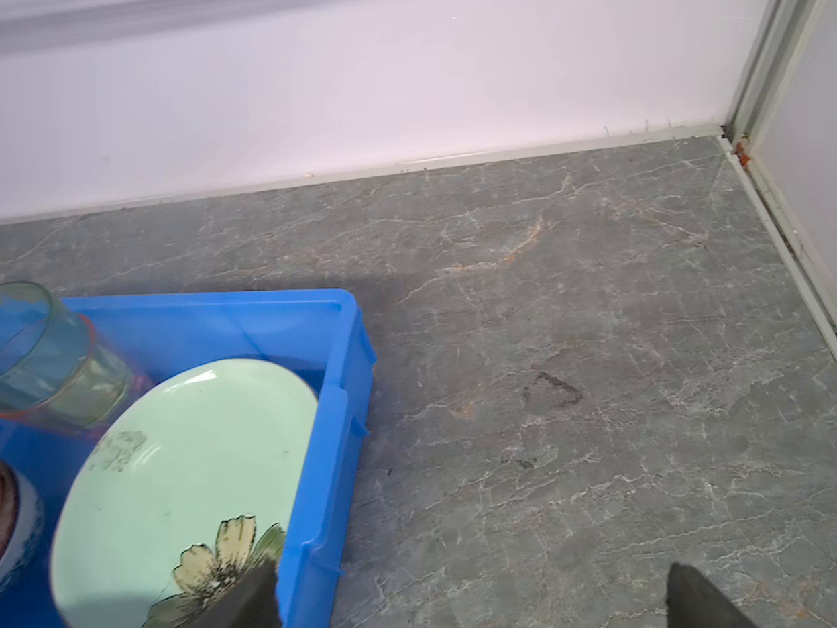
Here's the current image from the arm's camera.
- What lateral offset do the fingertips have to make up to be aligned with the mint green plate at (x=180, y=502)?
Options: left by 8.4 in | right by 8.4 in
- left by 8.4 in
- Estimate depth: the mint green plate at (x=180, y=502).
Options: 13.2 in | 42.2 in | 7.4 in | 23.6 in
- 13.2 in
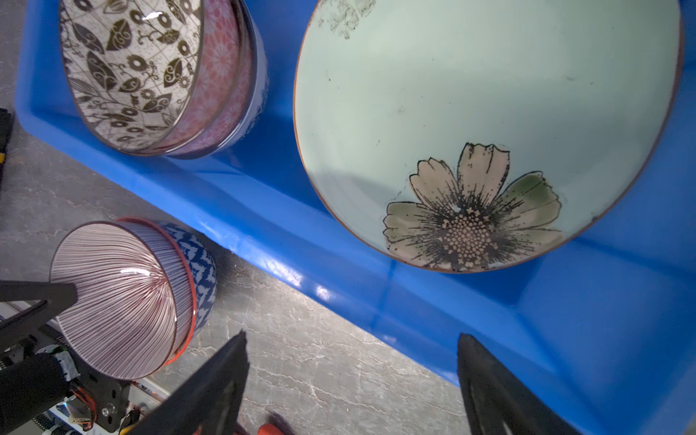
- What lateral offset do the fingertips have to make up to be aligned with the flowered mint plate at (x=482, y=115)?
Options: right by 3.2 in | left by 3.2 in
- right by 3.2 in
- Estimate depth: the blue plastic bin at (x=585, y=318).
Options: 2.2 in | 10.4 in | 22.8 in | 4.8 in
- 4.8 in
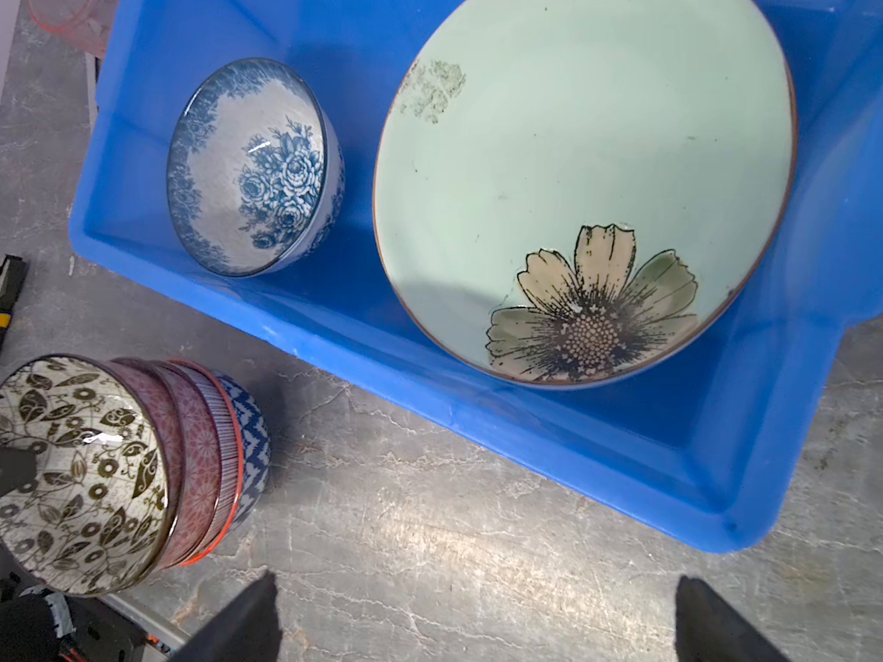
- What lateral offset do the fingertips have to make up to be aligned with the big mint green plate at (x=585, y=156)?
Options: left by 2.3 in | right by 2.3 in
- right by 2.3 in
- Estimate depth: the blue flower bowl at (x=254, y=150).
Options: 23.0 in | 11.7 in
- 11.7 in
